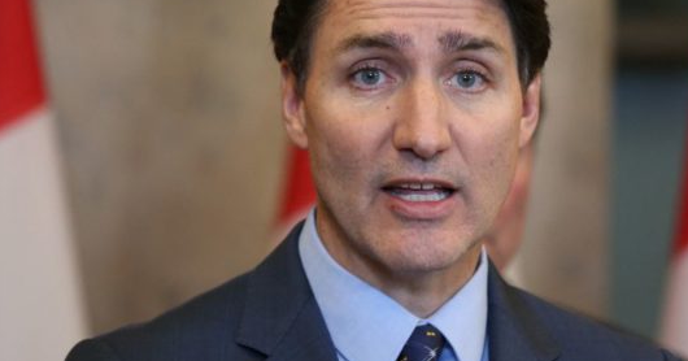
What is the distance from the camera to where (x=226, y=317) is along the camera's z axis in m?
4.07

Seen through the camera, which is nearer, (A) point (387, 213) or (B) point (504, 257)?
(A) point (387, 213)

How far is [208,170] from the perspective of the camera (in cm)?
761

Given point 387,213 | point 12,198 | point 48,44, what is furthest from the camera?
point 48,44

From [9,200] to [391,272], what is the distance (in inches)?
87.5

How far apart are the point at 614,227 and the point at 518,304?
5.06m

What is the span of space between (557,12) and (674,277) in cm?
93

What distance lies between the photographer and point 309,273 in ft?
13.7

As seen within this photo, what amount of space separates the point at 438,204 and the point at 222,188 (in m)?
3.76

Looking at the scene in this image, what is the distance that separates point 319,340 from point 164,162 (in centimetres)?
360

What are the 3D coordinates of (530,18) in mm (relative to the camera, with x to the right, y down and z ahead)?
(240, -208, 4132)

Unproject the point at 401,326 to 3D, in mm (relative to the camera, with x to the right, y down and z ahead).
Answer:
(72, 181, 3993)

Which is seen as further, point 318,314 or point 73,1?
point 73,1

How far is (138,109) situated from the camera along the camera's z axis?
7.49 metres

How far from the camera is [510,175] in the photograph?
4071 mm

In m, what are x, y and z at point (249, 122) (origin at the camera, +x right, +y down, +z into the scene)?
(-0.22, -0.14, 7.65)

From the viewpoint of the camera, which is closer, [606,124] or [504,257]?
[504,257]

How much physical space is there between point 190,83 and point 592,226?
1.18 m

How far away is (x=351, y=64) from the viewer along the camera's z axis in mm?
3970

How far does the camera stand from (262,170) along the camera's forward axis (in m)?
7.69

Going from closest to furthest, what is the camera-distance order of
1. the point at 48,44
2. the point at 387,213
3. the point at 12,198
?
the point at 387,213
the point at 12,198
the point at 48,44

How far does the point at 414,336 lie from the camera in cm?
401

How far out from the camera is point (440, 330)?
4.04m
